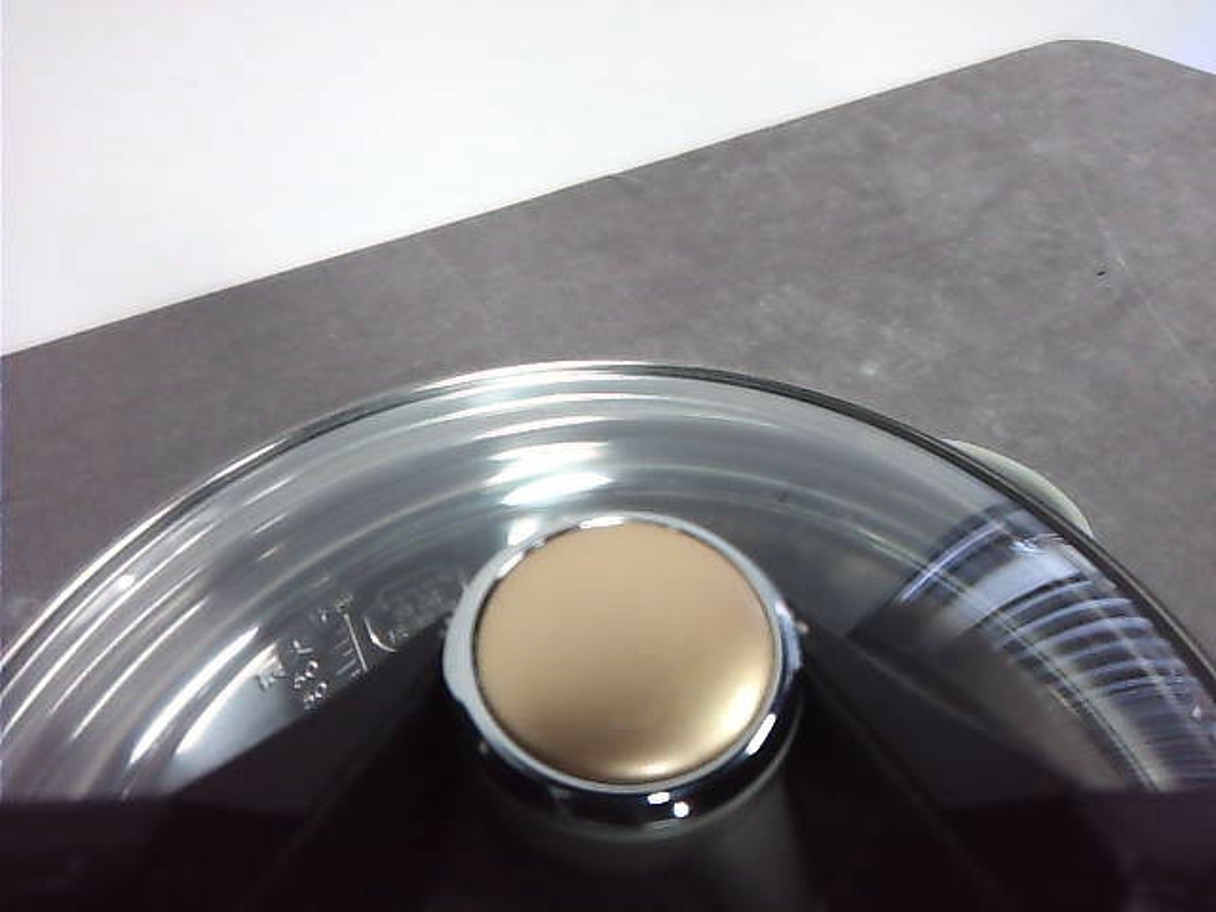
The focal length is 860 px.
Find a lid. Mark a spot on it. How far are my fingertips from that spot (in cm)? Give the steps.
Where the fingertips would meet: pixel (621, 631), depth ≈ 13.3 cm
Lid: pixel (335, 542), depth ≈ 18.1 cm
Forward = object depth − fingertip depth = 18.1 − 13.3 = 4.8 cm
Right of the fingertips ≈ -6.0 cm
Down from the fingertips ≈ -0.9 cm
Straight-line distance = √(forward² + right² + down²) = √(4.8² + (-6.0)² + (-0.9)²) = 7.7 cm
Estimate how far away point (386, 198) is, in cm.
57.6
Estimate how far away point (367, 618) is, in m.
0.179
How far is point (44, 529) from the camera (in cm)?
41.0
